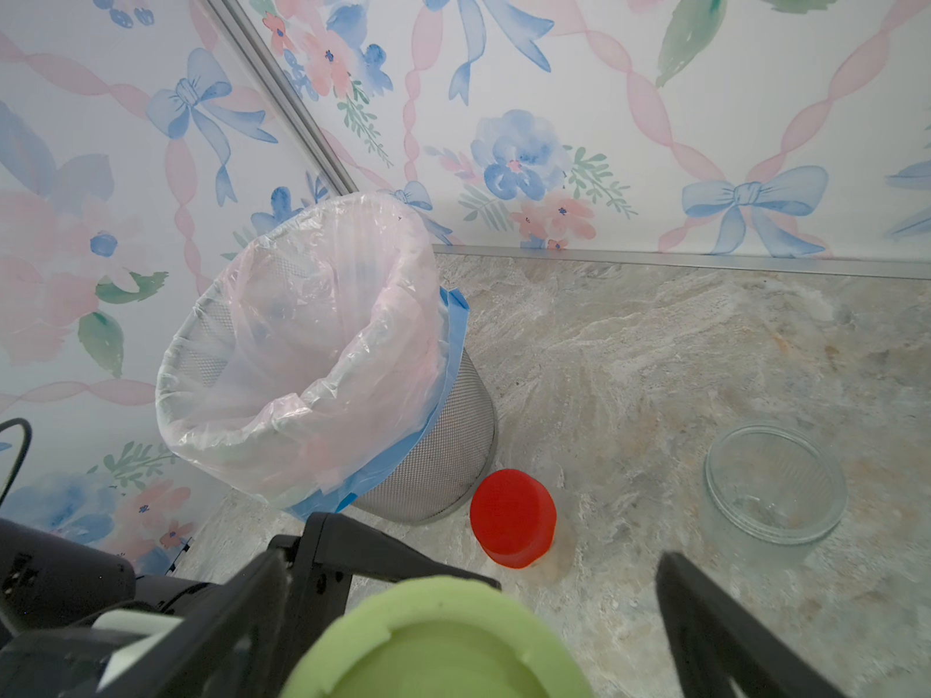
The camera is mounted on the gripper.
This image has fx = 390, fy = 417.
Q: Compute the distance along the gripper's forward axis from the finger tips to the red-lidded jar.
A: 16.8 cm
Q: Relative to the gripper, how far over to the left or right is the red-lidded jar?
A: right by 3.0 cm
